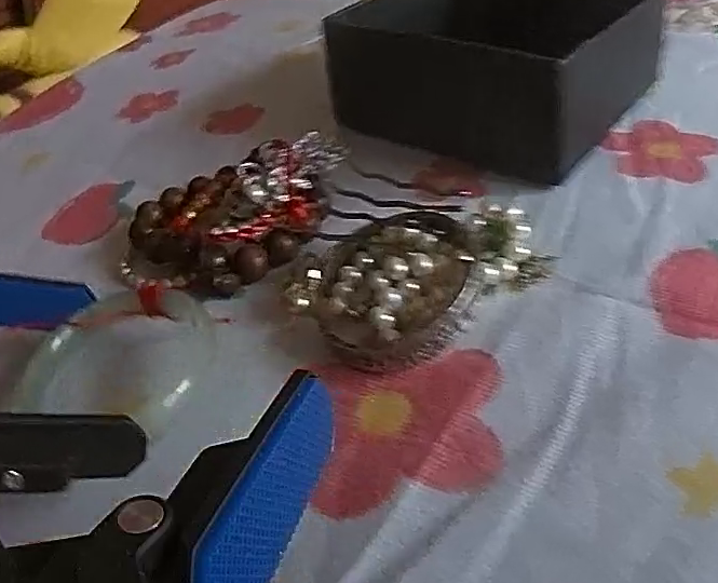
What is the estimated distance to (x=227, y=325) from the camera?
23.3cm

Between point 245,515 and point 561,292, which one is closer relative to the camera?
point 245,515

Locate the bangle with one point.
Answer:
(121, 360)

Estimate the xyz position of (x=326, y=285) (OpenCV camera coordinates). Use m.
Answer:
(-0.011, -0.002, 0.225)

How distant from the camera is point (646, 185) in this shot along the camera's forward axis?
0.833 feet

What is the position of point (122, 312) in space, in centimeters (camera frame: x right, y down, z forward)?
(-8.3, 0.9, 22.2)

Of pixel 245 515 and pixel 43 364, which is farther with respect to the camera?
pixel 43 364

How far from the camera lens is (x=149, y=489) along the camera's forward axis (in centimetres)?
18.5

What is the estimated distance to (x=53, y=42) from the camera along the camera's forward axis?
0.707 m

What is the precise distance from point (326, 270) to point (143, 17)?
1006 mm

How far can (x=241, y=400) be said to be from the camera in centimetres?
20.7

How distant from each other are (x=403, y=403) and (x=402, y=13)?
227 millimetres

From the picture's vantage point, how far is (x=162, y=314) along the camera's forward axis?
8.64 inches

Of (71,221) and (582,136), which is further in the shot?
(71,221)

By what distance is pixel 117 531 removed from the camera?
0.262ft

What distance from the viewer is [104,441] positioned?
0.532 ft

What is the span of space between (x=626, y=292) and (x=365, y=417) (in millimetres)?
97

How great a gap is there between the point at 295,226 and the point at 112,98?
0.814 ft
